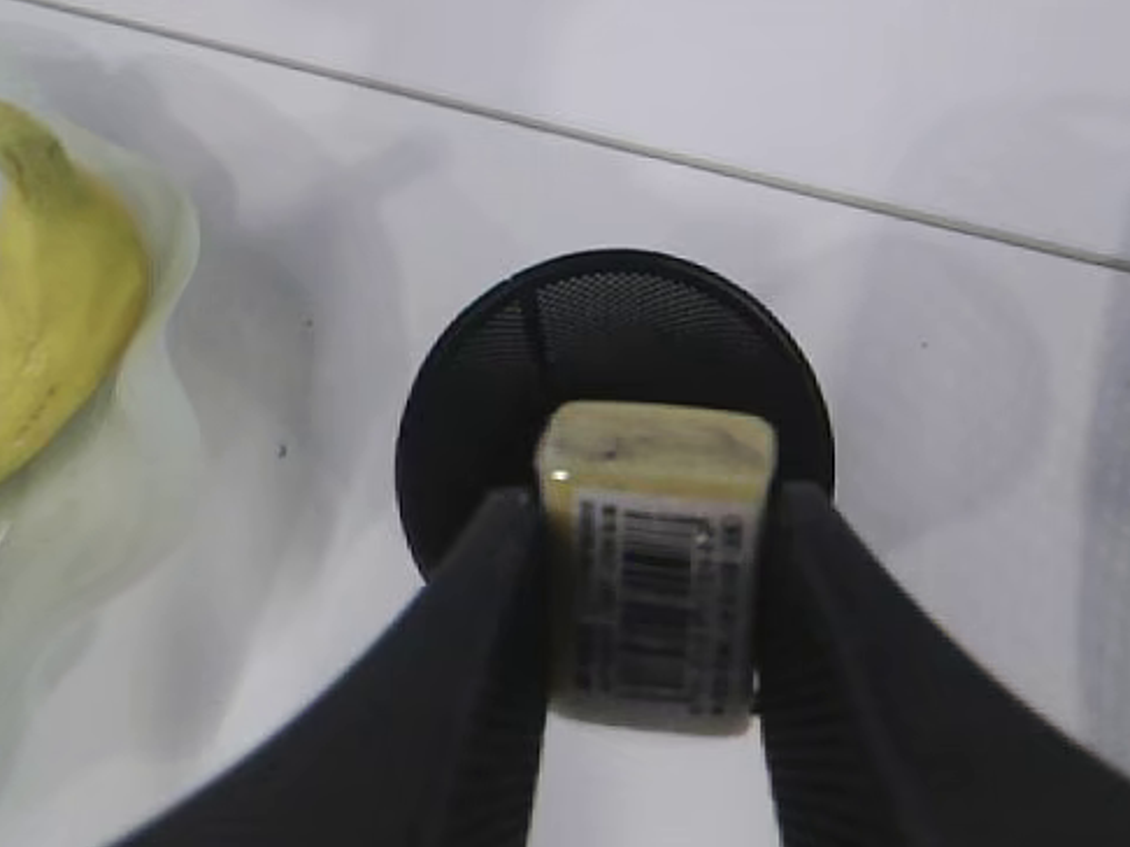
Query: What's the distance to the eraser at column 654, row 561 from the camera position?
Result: 10.7 cm.
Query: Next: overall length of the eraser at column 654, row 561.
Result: 3.2 cm.
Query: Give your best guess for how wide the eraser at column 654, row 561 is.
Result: 1.9 cm.
